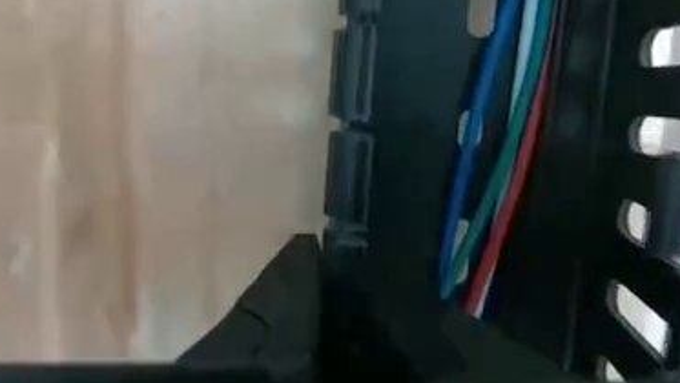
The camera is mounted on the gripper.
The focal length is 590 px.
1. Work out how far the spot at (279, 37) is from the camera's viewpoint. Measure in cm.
About 11.5 cm.
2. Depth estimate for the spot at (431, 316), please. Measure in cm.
Around 7.4 cm.
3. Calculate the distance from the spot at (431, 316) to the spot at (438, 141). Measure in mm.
Looks like 54 mm.
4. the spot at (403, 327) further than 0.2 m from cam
no
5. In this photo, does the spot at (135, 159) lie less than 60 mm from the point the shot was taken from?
no
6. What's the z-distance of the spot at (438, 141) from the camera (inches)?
Estimated at 4.8 in.
